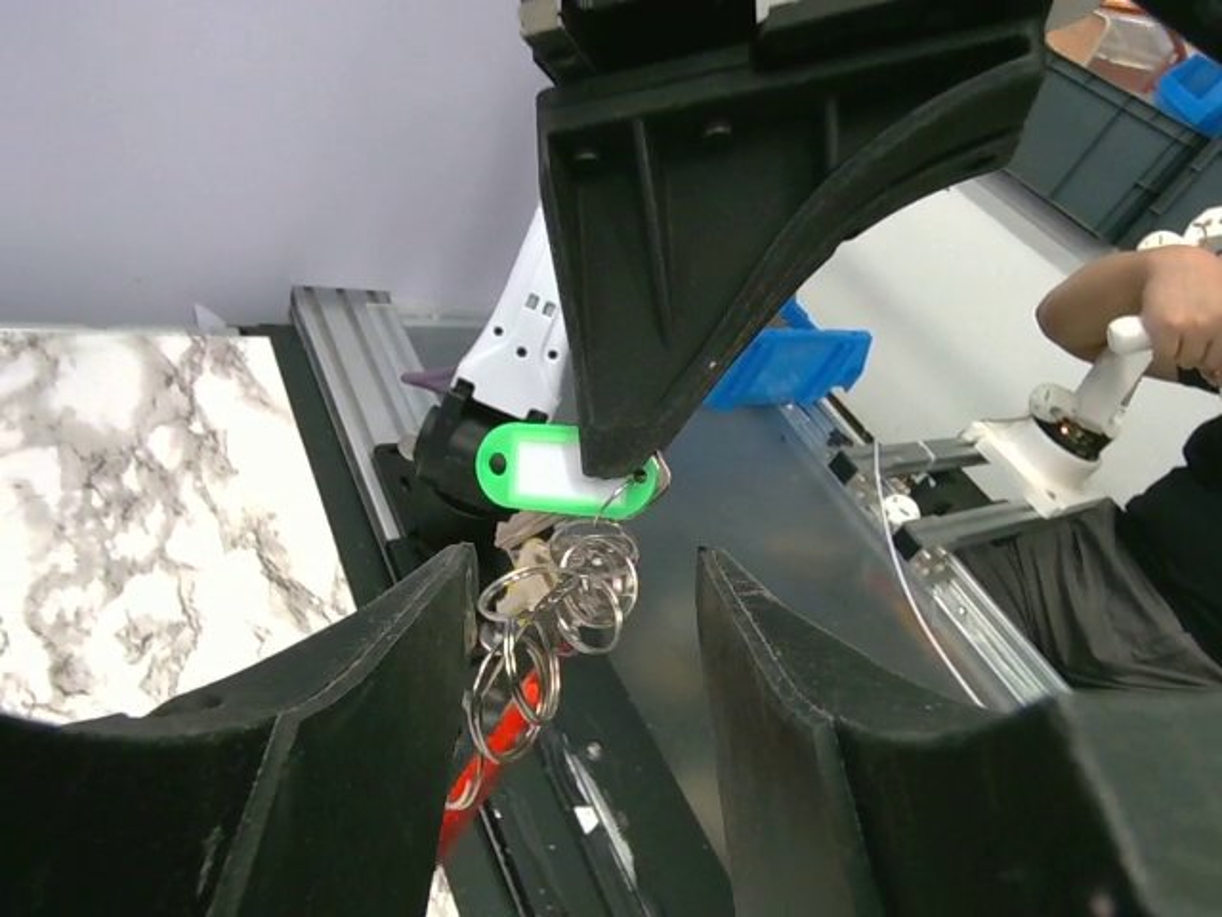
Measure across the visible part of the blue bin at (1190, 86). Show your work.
Physical size: about 15.5 cm
Edges: (1188, 60), (1188, 123)
Size in the image = 123 - 60 = 63 px
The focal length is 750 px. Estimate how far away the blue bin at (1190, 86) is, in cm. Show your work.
Depth = focal length * physical size / size in the image = 750 * 15.5 / 63 = 184.5 cm
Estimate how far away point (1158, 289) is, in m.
0.72
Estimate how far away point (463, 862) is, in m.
0.41
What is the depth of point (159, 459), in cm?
51.0
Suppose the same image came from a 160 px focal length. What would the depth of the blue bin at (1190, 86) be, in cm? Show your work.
Depth = focal length * physical size / size in the image = 160 * 15.5 / 63 = 39.4 cm
